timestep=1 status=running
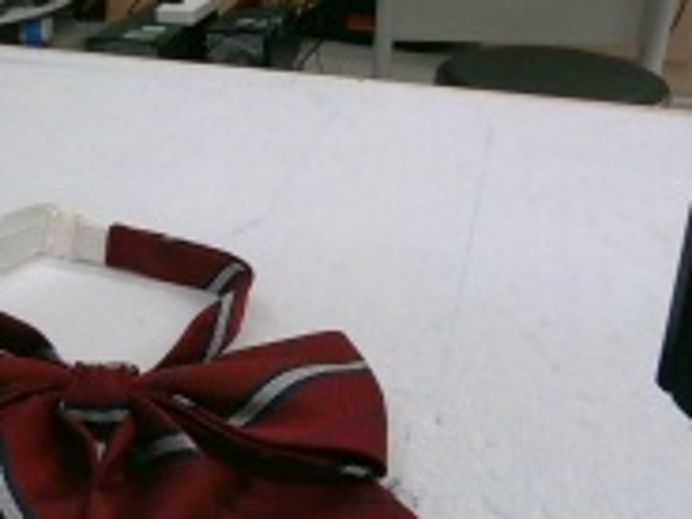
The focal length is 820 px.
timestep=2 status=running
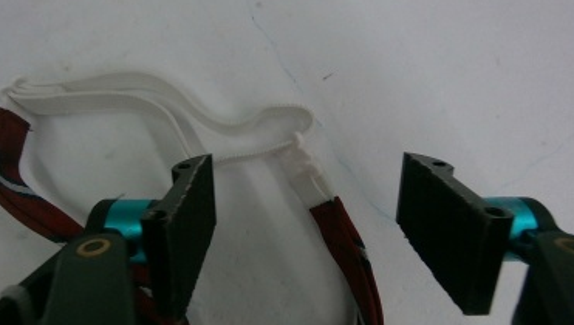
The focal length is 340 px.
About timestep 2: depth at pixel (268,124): 5.0 in.
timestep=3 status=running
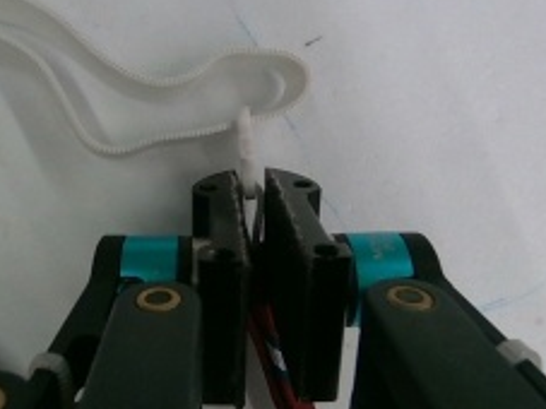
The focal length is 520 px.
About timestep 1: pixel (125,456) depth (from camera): 7.0 in.
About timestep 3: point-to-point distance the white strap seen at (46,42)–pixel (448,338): 3.4 in.
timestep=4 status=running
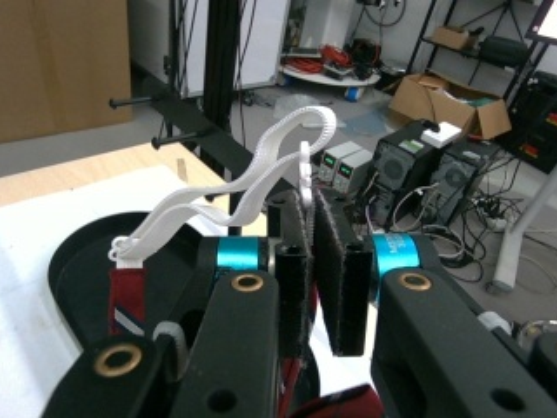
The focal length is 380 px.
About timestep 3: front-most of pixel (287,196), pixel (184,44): Pixel (287,196).
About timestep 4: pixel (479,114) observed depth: 87.4 in.
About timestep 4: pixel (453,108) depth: 90.0 in.
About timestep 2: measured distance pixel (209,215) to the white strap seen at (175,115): 1.8 in.
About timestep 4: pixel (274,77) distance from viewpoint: 102.7 in.
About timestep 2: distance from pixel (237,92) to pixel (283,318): 3.3 in.
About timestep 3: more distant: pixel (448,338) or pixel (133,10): Pixel (133,10).
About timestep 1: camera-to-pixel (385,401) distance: 8.3 in.
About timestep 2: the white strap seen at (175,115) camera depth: 4.7 in.
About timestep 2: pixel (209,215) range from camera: 3.6 in.
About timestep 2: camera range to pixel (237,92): 4.9 in.
